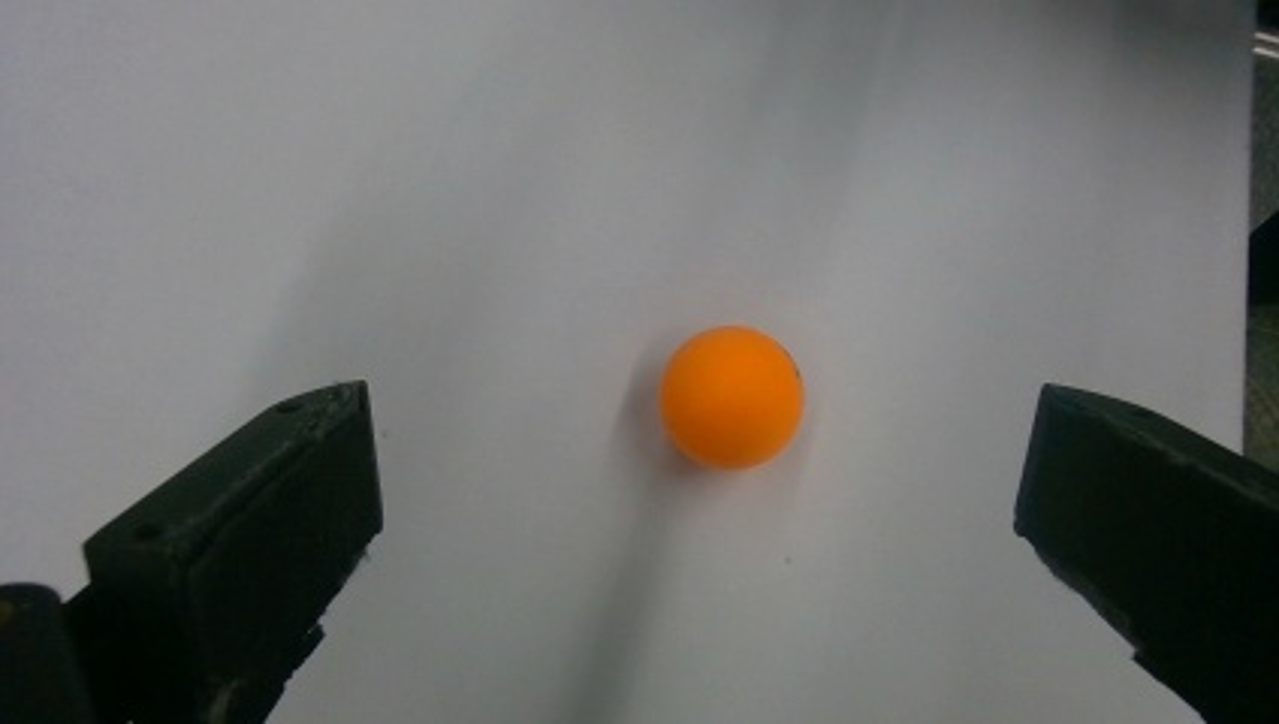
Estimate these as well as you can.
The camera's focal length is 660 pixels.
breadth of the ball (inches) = 1.5
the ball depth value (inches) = 6.7
